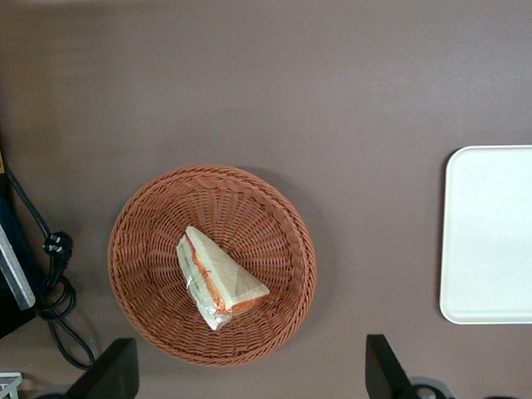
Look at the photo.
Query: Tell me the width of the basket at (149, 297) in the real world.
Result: 29.0 centimeters or so.
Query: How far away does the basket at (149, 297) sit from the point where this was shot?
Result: 58.4 centimeters or so.
